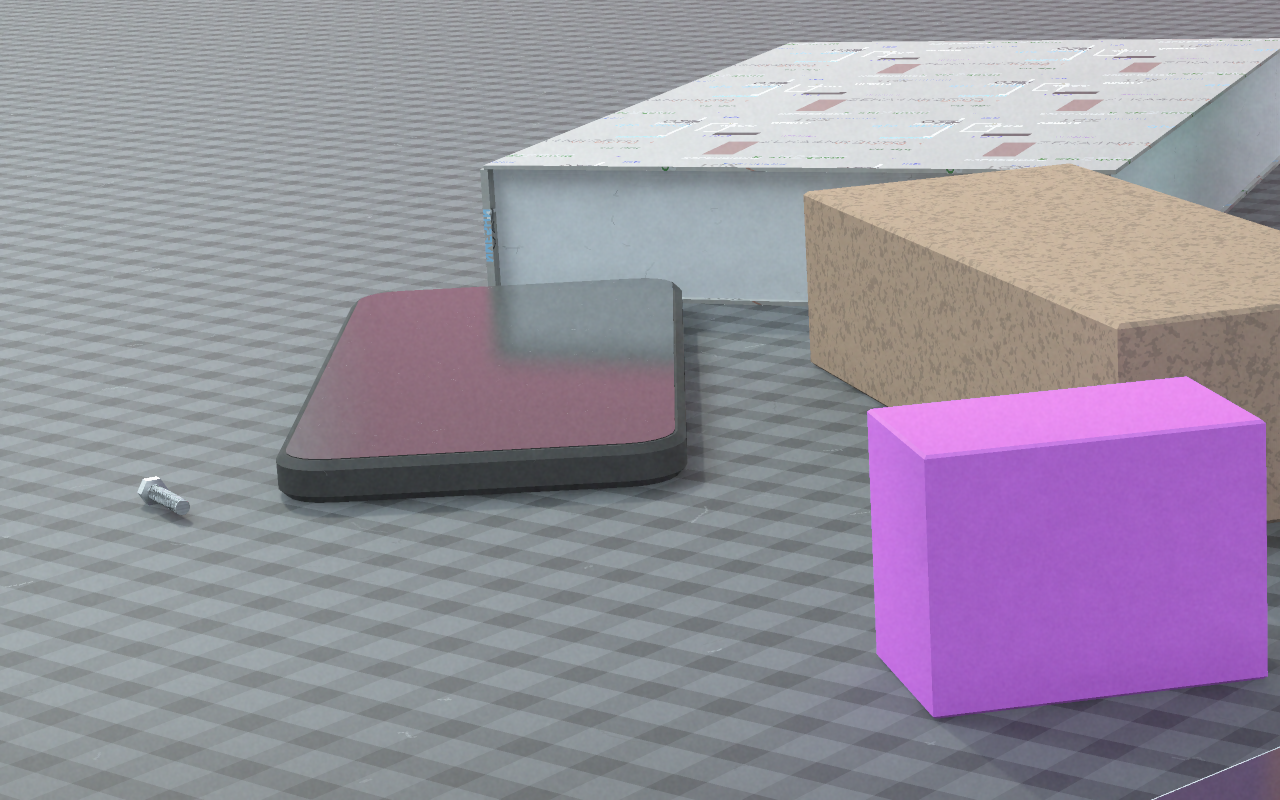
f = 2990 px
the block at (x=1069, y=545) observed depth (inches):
16.4
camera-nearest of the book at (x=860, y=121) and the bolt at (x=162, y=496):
bolt
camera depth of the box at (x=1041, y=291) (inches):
20.3
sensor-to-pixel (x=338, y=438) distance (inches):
22.1
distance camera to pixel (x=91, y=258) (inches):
31.8
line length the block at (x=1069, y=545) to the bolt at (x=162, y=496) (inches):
7.8
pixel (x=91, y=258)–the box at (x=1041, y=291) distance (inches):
14.4
